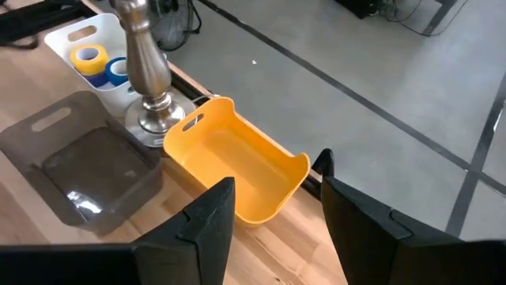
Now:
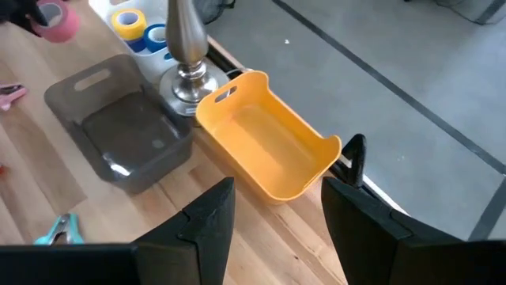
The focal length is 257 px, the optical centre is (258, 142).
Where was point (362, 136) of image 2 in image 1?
[329, 150]
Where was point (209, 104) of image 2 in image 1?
[177, 133]
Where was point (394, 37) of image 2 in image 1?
[353, 52]
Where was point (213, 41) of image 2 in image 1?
[178, 70]
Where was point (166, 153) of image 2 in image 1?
[135, 189]
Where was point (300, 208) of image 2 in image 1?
[276, 228]
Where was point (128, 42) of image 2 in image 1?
[89, 77]
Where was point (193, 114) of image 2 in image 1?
[161, 144]
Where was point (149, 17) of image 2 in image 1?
[111, 50]
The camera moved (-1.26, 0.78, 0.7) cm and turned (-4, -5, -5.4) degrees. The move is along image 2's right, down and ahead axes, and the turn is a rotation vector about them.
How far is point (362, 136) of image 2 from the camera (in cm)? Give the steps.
Match in image 1: (329, 150)
Lens distortion: small
Corrected for the turn = (329, 150) rotated by (4, 5, 5.4) degrees = (353, 140)
Shift in x = 353 - 362 = -9 px, too small to triangulate
Depth ≈ 43.3 cm
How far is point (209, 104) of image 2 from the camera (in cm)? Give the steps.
Match in image 1: (177, 133)
Lens distortion: small
Corrected for the turn = (177, 133) rotated by (4, 5, 5.4) degrees = (203, 109)
Shift in x = 203 - 209 = -6 px, too small to triangulate
Depth ≈ 40.3 cm
